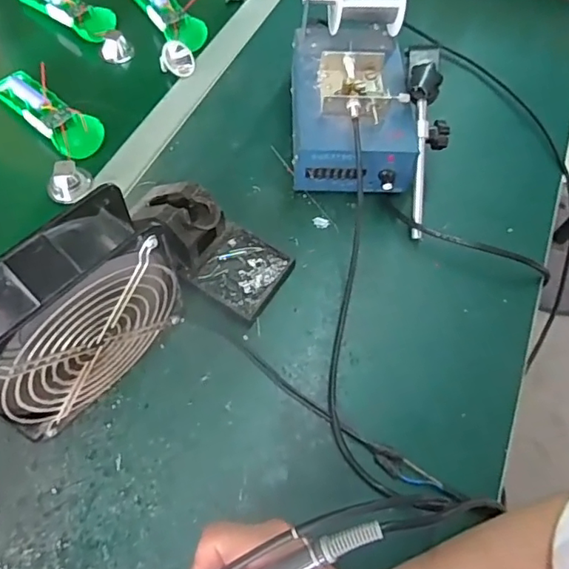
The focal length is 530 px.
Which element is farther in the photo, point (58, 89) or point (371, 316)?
point (58, 89)

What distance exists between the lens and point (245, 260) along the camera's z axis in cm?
47.7

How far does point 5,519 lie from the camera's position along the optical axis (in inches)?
15.05

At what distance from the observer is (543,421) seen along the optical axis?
1.123 m

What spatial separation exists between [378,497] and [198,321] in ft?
0.626

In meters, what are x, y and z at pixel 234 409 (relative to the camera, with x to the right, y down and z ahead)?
(-0.040, 0.094, 0.426)

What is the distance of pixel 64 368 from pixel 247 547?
159 mm

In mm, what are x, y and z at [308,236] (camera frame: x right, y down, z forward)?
(22, -48, 509)

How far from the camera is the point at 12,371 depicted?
1.015 feet

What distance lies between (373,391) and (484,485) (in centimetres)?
9.8

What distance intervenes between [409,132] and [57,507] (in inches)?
16.39

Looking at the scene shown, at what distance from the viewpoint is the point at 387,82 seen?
51.8 cm

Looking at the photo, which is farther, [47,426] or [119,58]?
[119,58]

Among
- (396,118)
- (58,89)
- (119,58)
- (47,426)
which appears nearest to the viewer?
(47,426)

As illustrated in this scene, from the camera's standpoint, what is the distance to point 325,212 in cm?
52.0

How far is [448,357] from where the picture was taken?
1.521 ft

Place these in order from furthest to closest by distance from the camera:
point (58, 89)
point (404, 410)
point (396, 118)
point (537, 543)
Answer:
point (58, 89), point (396, 118), point (404, 410), point (537, 543)

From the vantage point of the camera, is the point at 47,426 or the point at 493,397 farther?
the point at 493,397

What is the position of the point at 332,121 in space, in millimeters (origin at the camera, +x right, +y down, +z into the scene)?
(45, -153, 481)

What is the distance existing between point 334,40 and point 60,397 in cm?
41.6

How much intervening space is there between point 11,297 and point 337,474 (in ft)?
0.834

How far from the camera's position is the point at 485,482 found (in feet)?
1.338

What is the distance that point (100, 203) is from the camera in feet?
1.153
